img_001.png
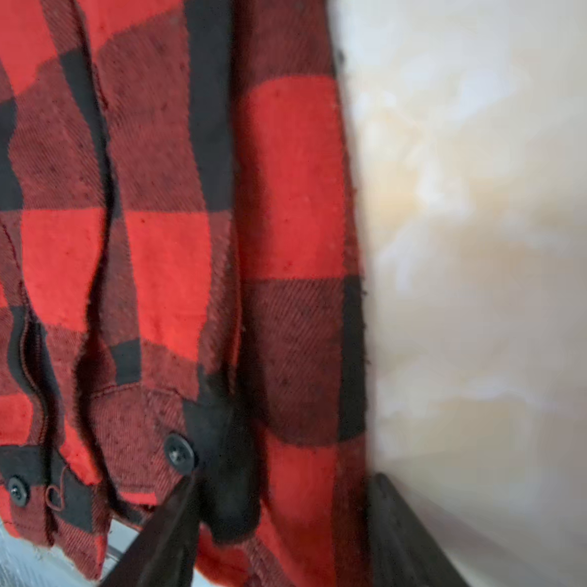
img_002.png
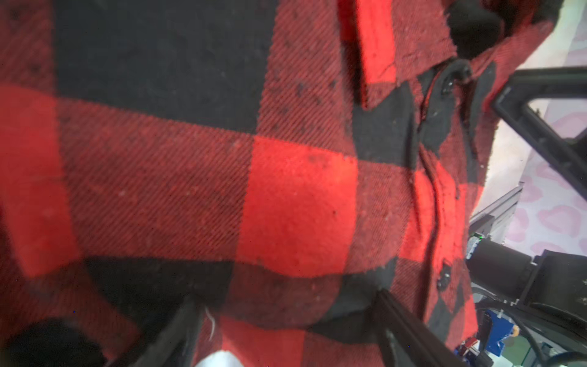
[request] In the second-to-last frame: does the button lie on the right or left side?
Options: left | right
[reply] left
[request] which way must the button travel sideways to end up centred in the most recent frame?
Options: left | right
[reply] left
